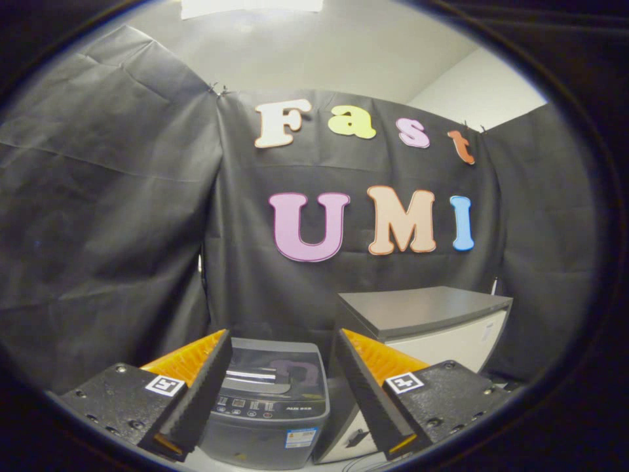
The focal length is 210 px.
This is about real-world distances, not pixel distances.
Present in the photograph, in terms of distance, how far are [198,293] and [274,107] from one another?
0.974 metres

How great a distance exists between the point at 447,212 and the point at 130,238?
3.775ft

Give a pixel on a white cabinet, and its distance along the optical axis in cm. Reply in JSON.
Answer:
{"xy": [434, 327], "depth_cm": 27.2}

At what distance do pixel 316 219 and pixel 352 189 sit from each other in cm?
19.5

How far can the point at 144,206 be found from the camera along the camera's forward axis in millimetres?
456

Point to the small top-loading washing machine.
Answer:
[266,406]

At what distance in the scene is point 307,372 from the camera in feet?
1.414

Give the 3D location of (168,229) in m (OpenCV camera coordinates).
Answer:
(-0.437, -0.027, 0.542)

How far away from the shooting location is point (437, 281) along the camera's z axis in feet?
2.658

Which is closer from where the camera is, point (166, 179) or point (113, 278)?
point (113, 278)

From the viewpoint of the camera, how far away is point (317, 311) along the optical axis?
2.594 ft

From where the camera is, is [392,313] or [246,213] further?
[246,213]

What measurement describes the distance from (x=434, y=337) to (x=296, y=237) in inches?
24.70

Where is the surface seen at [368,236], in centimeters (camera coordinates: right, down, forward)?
(20.5, 0.3, 79.5)

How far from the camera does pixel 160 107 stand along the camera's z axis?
0.448 meters

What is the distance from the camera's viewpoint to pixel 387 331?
0.873 feet

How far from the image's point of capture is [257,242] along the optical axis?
2.645 feet

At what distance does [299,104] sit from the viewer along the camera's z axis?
831 mm

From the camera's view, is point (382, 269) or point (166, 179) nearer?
point (166, 179)
